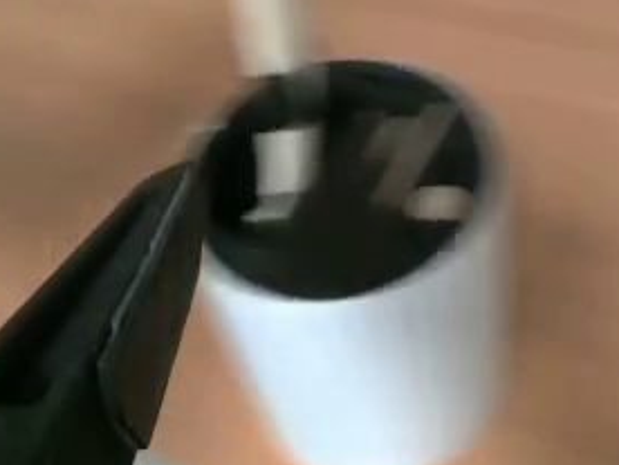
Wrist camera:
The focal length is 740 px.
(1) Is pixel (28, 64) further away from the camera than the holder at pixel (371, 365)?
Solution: yes
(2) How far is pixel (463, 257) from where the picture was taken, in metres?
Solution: 0.302 metres
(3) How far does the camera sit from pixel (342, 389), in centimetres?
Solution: 34.3 centimetres
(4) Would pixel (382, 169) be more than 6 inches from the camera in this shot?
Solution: yes
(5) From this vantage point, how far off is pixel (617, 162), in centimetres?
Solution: 55.8 centimetres
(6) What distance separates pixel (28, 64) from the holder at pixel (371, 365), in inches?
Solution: 24.9 inches
